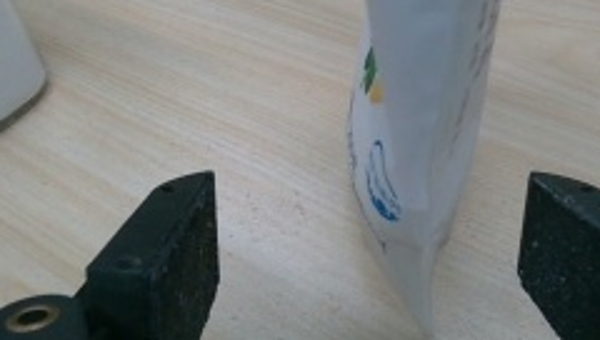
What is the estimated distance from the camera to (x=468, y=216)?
0.526ft

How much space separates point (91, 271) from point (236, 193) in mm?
106

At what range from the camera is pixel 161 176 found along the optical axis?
0.593 ft

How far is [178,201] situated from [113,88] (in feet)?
0.469

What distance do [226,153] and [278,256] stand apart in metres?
0.046

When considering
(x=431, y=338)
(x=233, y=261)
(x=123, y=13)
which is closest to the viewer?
(x=431, y=338)

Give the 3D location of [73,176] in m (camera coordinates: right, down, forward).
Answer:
(-0.075, 0.002, 0.184)

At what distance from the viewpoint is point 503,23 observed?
8.84 inches

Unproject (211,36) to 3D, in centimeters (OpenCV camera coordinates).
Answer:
(-3.7, -5.7, 23.3)

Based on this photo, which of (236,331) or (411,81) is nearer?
(411,81)

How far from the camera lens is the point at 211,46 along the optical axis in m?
0.228

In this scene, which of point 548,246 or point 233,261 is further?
point 233,261

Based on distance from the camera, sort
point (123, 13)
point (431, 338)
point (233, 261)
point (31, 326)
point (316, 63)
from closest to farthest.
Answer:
point (31, 326)
point (431, 338)
point (233, 261)
point (316, 63)
point (123, 13)

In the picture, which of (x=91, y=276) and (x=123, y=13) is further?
(x=123, y=13)

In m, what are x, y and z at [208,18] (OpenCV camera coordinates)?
(-0.040, -0.067, 0.242)

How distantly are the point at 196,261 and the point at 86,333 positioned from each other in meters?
0.025

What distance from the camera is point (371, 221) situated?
0.129 metres

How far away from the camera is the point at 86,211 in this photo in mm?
173

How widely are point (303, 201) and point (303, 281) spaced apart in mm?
28

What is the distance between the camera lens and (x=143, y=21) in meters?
0.244

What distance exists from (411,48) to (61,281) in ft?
0.404

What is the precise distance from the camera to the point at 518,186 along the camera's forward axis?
0.544 ft

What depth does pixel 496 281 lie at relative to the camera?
14.5cm
